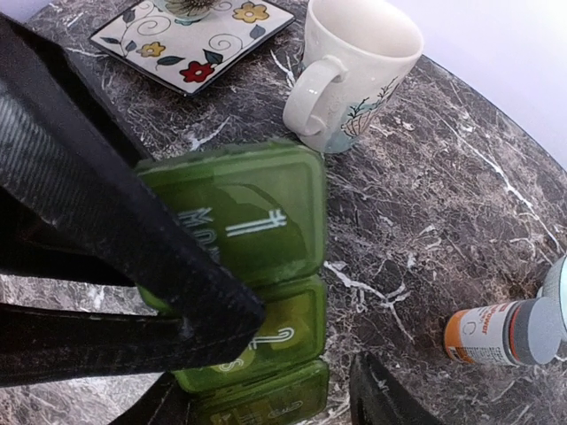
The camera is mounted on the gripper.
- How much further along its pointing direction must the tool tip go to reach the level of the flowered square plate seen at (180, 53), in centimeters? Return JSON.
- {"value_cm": 30.8}
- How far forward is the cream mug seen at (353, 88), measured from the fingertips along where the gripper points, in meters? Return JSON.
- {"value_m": 0.159}
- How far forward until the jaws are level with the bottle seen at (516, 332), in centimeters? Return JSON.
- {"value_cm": 4.4}
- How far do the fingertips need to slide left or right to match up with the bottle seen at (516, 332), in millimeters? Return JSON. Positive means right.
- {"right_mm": 172}
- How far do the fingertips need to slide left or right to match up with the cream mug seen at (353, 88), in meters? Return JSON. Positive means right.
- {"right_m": 0.055}
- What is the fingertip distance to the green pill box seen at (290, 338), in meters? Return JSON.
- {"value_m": 0.031}
